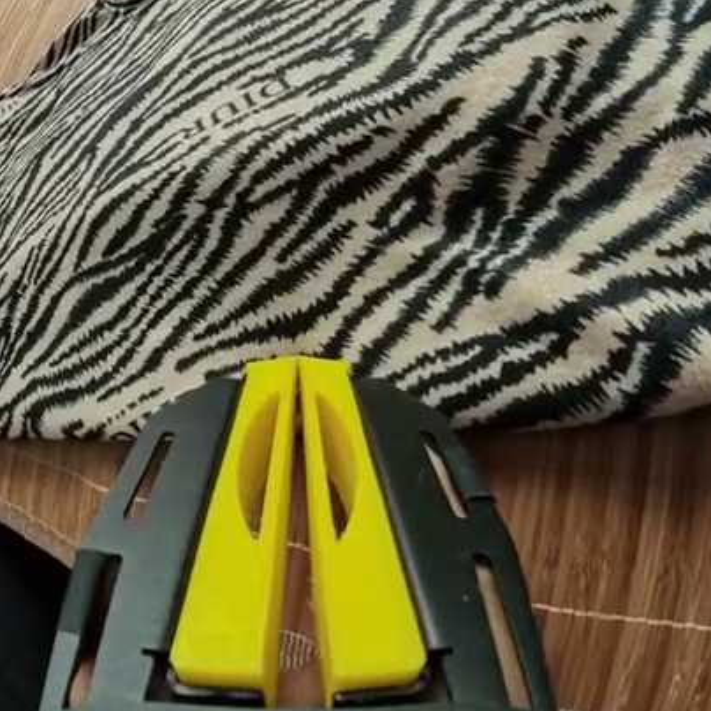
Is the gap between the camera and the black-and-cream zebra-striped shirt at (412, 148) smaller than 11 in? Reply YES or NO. YES
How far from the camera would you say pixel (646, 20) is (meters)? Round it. approx. 0.12 m
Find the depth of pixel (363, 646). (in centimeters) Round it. approx. 6 cm
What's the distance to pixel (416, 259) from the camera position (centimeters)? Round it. approx. 15 cm
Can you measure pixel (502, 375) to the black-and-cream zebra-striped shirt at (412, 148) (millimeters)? approx. 76 mm
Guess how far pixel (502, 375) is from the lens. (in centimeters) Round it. approx. 12 cm
